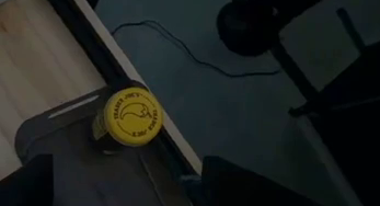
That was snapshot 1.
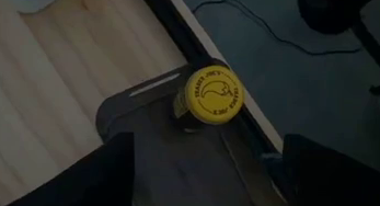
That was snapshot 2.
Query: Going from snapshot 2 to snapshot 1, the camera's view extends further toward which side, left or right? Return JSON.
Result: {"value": "right"}
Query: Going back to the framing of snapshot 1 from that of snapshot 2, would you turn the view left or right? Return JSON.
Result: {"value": "right"}
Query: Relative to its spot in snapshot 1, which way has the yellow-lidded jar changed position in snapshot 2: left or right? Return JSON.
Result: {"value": "right"}
